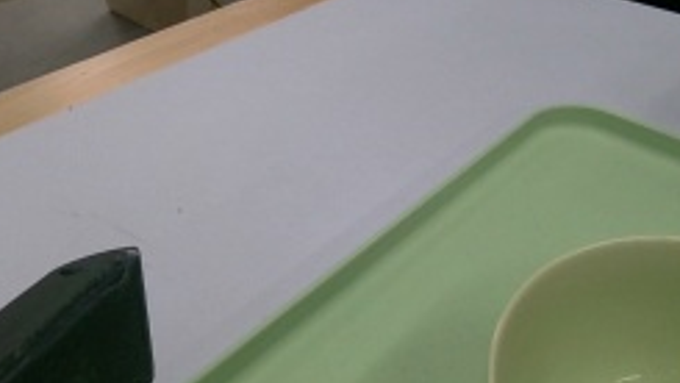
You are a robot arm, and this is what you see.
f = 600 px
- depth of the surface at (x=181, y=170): 32.8cm
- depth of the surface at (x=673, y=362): 20.2cm
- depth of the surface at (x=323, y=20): 48.1cm
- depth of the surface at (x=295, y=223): 29.3cm
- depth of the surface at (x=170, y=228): 29.1cm
